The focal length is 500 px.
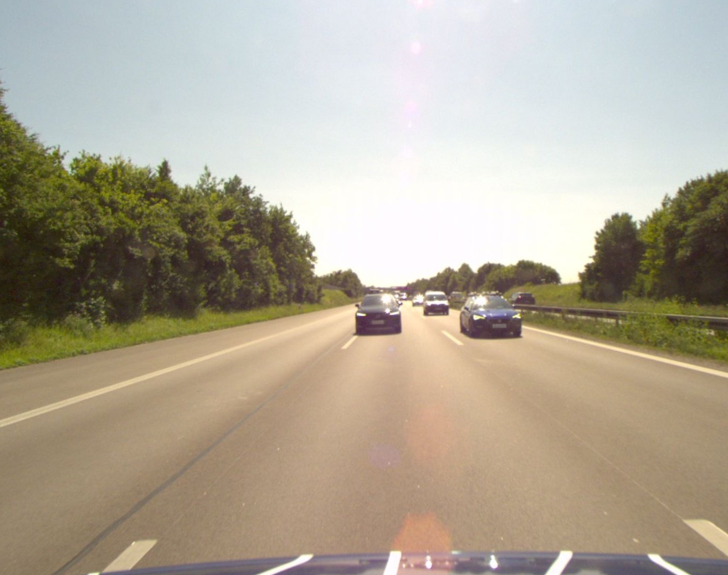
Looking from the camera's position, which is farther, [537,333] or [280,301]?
[280,301]

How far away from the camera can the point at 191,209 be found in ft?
118

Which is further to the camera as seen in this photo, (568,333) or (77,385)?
(568,333)

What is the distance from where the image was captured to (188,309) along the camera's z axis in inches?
1372

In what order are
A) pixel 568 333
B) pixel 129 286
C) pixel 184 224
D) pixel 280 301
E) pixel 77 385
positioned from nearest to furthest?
pixel 77 385 → pixel 568 333 → pixel 129 286 → pixel 184 224 → pixel 280 301

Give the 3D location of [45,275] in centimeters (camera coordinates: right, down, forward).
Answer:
(-1272, -45, 2127)

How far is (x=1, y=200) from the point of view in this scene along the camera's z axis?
1792cm

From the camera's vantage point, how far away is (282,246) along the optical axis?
65427mm

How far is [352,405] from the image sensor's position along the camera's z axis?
768 cm

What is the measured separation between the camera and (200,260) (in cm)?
3599

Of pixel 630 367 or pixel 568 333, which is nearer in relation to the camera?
pixel 630 367

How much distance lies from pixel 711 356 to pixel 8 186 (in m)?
23.3

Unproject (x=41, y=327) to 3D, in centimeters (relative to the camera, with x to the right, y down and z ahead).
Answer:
(-1229, 155, 2025)

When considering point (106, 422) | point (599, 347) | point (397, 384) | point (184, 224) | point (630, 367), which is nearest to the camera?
point (106, 422)

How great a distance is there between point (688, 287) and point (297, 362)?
1961 inches

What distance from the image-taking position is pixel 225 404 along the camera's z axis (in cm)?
826

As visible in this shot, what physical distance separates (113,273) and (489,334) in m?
19.0

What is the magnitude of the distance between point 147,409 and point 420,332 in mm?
14636

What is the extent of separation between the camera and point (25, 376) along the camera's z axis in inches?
502

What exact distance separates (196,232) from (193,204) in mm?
6609

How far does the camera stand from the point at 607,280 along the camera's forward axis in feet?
232

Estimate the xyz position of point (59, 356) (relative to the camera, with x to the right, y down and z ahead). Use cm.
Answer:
(-914, 211, 1587)

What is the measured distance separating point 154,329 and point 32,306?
21.0ft
